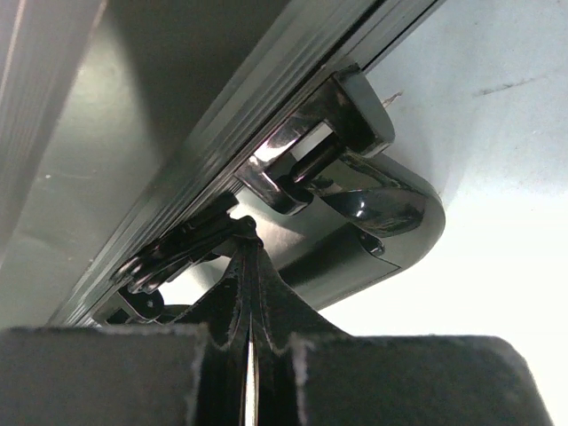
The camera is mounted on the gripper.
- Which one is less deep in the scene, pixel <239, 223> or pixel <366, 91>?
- Pixel <366, 91>
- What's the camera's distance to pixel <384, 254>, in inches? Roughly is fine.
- 5 inches
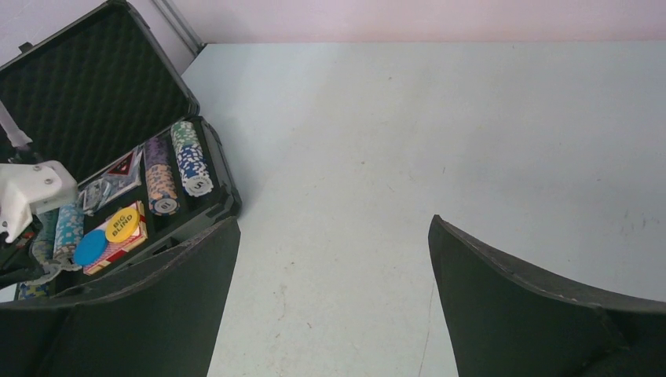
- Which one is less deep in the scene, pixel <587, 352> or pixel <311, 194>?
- Pixel <587, 352>
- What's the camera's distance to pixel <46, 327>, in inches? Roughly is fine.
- 2 inches
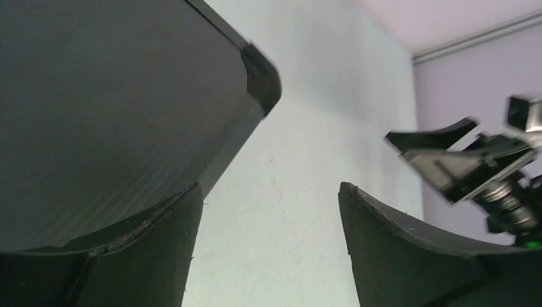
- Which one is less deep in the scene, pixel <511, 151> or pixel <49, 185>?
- Pixel <49, 185>
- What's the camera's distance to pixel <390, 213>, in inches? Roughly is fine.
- 4 inches
